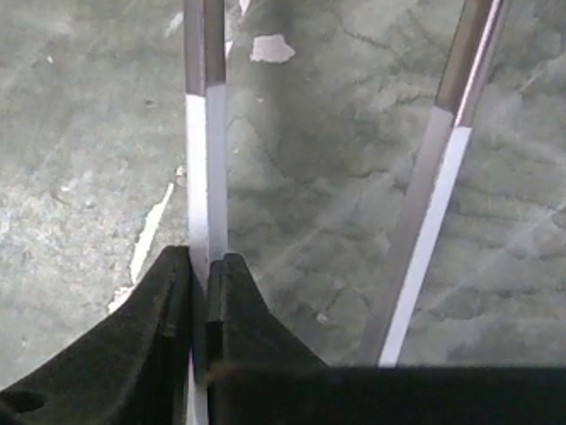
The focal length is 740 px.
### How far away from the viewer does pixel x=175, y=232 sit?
Around 16.7 centimetres.

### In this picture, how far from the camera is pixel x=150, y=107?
Somewhere near 16.0 centimetres.

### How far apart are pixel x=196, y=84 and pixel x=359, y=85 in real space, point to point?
Looks like 3.5 centimetres.

